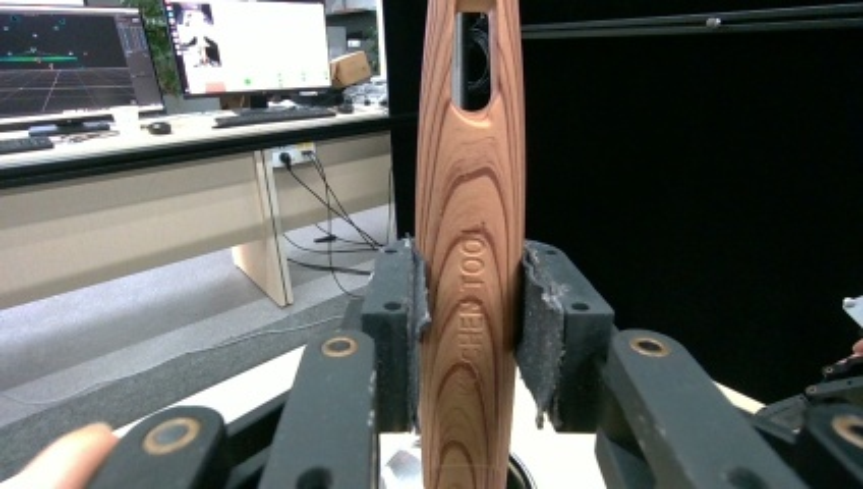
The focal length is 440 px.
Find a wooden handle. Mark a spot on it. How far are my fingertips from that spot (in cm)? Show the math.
Where the fingertips would meet: pixel (469, 274), depth ≈ 11.4 cm
Wooden handle: pixel (471, 141), depth ≈ 9.1 cm
Ahead = object depth - fingertip depth = 9.1 - 11.4 = -2.3 cm
Right of the fingertips ≈ -0.1 cm
Down from the fingertips ≈ -2.9 cm
Straight-line distance = sqrt(ahead^2 + right^2 + down^2) = sqrt((-2.3)^2 + (-0.1)^2 + (-2.9)^2) = 3.7 cm
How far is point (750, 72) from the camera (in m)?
0.879
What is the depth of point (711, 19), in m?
0.896
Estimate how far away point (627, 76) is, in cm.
103.8
